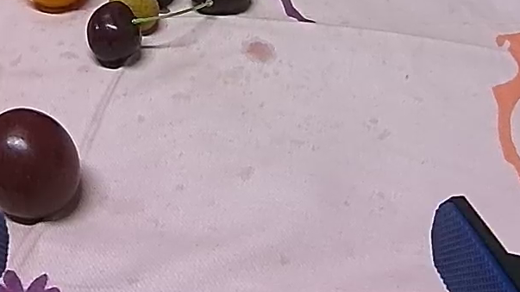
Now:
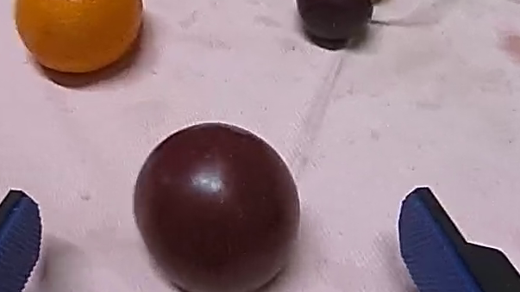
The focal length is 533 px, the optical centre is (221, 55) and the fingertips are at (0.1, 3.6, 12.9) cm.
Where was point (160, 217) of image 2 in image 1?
out of view
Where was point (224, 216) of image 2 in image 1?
[28, 164]
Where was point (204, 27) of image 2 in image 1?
[26, 64]
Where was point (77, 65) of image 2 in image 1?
out of view
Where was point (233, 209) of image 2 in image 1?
[33, 158]
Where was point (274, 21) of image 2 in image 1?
[74, 54]
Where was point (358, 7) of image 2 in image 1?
[128, 36]
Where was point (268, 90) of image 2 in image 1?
[68, 99]
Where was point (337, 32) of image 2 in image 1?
[115, 55]
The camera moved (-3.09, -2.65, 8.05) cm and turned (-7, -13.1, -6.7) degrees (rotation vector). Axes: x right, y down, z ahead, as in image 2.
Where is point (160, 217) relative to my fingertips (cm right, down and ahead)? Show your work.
In image 1: out of view, so can't triangulate
Estimated depth ≈ 11.4 cm
Right of the camera ≈ -1.4 cm
Down from the camera ≈ 3.6 cm
From the fingertips = (right, down, depth) - fingertips = (-1.4, 3.6, 11.4) - (0.1, 3.6, 12.9) = (-1.5, 0.0, -1.5) cm
Between the fingers? yes
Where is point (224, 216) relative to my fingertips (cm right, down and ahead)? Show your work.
In image 1: (28, 164)
Lens distortion: large, but it has little effect on this depth
Corrected for the turn = (28, 164) rotated by (7, 13.1, 6.7) degrees = (152, 79)
Parallax in y = 79 - 216 = -137 px
Pixels from centre = 79 - 55 = 24 px
Depth = (focal length * move down - pixels from centre * move ahead) / parallax = (533 * (-2.65) - 24 * 8.05) / (-137) = (-1412.45 - 193.2) / (-137) = -1605.65 / (-137) = 11.7 cm
Right of the camera ≈ 0.1 cm
Down from the camera ≈ 3.7 cm
From the fingertips = (right, down, depth) - fingertips = (0.1, 3.7, 11.7) - (0.1, 3.6, 12.9) = (0.0, 0.1, -1.2) cm
Between the fingers? yes
